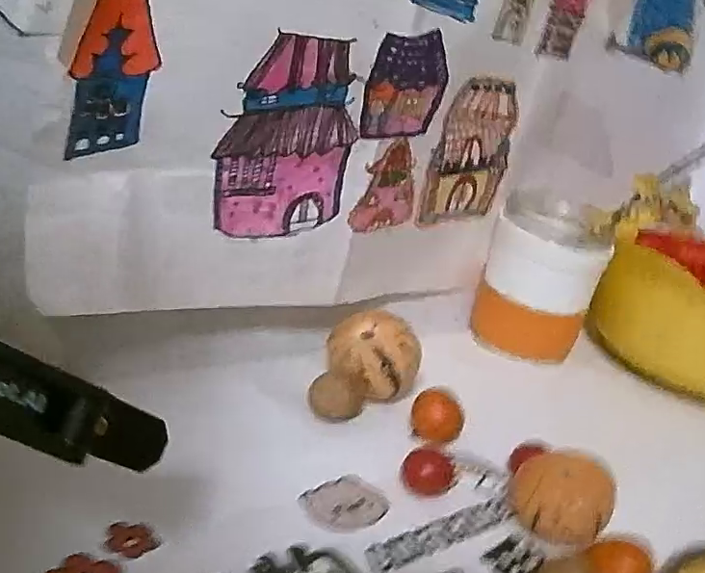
<question>Compare the depth of pixel (97, 207) and pixel (331, 561); which is closer to the camera? Tell me briefly.</question>
<answer>Pixel (331, 561).</answer>
<question>Okay, pixel (541, 367) versus pixel (251, 254): which one's closer to the camera? Answer in a sentence.</question>
<answer>The nearer one is pixel (251, 254).</answer>
<question>please estimate depth for pixel (201, 126)
Tell me briefly.</question>
<answer>Close to 34.3cm.</answer>
<question>How far do you reckon pixel (201, 126) is from pixel (325, 57)? Answer in a sentence.</question>
<answer>My estimate is 7.0cm.</answer>
<question>Please tell me the depth of pixel (325, 57) as seen from the camera. Answer in a sentence.</question>
<answer>I'd say 35.6cm.</answer>
<question>Checking: how far is pixel (396, 261) from my camera right now? Tell me briefly.</question>
<answer>45.0cm from the camera.</answer>
<question>Compute the norm of the vector from pixel (541, 367) to pixel (97, 207). Answer in a sentence.</question>
<answer>My estimate is 31.2cm.</answer>
<question>Work out how far pixel (331, 561) is from pixel (396, 261). Tell me briefly.</question>
<answer>Estimated: 22.0cm.</answer>
